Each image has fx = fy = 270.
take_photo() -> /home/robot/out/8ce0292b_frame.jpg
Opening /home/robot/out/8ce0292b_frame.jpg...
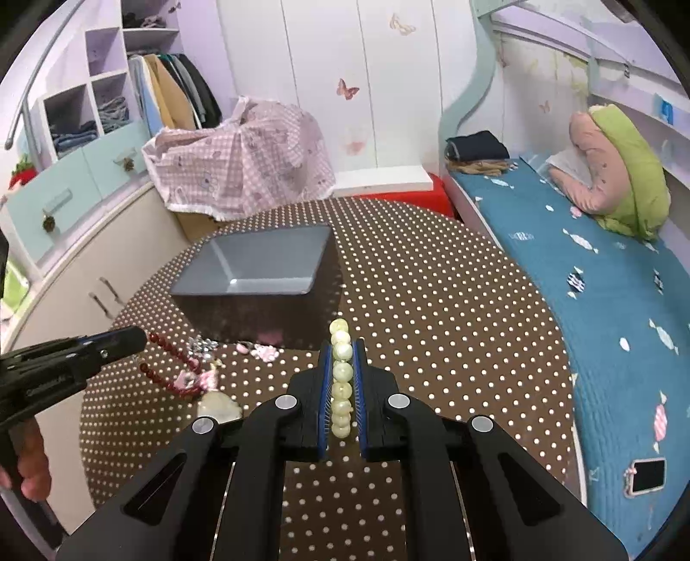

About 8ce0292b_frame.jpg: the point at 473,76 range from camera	1.010 m.
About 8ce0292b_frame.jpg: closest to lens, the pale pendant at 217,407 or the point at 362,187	The pale pendant at 217,407.
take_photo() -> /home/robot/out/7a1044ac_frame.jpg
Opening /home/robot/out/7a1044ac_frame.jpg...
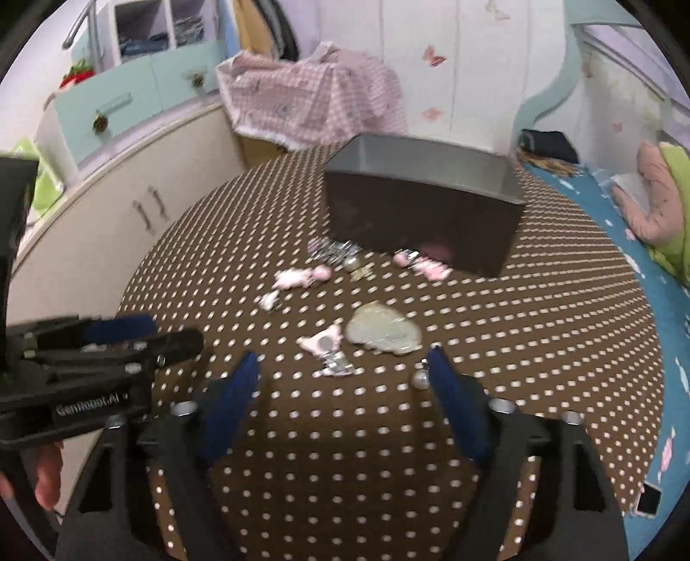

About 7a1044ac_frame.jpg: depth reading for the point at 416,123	1.314 m.
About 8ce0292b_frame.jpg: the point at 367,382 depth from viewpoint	0.085 m.
